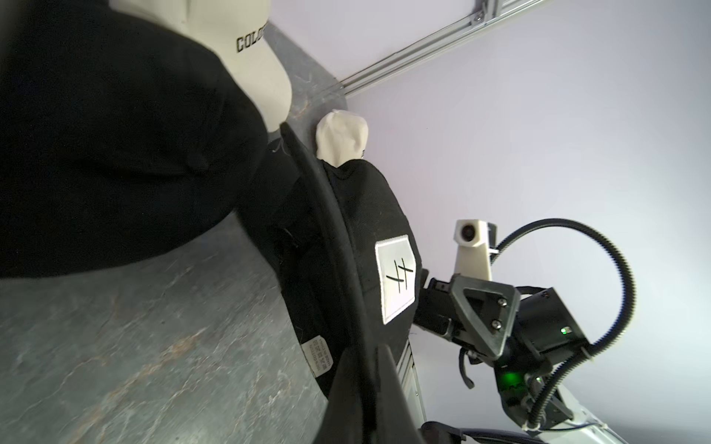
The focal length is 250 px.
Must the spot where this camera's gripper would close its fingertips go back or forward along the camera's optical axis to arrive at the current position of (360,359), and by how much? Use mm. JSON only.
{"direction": "back", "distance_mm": 24}

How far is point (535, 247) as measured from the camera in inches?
23.97

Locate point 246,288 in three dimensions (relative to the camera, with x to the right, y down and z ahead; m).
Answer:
(-0.125, 0.073, 0.281)

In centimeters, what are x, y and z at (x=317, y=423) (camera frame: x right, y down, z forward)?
(-5.6, 25.9, 33.8)

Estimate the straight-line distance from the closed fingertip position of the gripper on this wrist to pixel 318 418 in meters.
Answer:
0.325

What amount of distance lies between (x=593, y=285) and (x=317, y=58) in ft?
2.664

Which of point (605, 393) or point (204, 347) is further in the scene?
point (605, 393)

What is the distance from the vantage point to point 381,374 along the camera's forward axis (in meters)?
0.077

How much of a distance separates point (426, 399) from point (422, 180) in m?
0.619

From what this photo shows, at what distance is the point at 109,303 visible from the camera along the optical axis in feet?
0.575

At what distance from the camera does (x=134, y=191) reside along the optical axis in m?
0.140

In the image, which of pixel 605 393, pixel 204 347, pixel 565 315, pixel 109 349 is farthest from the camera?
pixel 605 393

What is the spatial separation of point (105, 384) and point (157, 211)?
0.397 feet

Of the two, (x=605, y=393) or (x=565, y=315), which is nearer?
(x=565, y=315)

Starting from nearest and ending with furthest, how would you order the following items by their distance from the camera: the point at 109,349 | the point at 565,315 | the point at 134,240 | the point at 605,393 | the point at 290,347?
the point at 134,240 → the point at 109,349 → the point at 565,315 → the point at 290,347 → the point at 605,393

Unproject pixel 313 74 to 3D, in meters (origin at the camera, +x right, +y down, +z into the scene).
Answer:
(-0.096, -0.290, 0.534)

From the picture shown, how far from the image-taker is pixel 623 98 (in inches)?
20.79

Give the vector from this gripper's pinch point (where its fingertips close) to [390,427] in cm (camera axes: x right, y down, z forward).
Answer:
(0.8, -0.4, -3.6)

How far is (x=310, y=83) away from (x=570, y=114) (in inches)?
22.85

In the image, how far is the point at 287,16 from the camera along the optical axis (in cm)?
45.8

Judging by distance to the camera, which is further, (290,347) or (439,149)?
(439,149)

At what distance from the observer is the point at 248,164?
0.715 ft

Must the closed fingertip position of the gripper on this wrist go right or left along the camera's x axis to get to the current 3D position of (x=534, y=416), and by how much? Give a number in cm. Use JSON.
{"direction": "right", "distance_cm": 18.2}

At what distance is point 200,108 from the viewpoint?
0.186 meters

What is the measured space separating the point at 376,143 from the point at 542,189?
16.78 inches

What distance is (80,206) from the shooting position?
11.9 cm

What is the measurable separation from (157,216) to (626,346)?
0.875m
